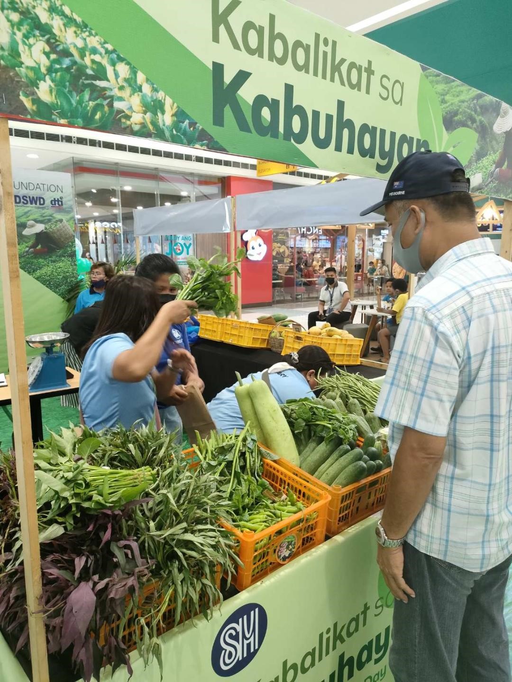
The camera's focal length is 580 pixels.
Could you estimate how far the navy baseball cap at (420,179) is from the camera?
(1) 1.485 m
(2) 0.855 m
1
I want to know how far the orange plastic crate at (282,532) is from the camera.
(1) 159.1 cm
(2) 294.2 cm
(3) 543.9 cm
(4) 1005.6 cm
1
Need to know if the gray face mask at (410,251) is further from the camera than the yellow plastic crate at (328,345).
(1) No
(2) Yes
1
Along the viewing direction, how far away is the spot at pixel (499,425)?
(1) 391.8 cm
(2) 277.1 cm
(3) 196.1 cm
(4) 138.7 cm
4
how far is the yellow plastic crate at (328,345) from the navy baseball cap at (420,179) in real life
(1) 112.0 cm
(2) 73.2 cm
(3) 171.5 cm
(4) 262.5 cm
4
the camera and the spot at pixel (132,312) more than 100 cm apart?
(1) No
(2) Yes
2
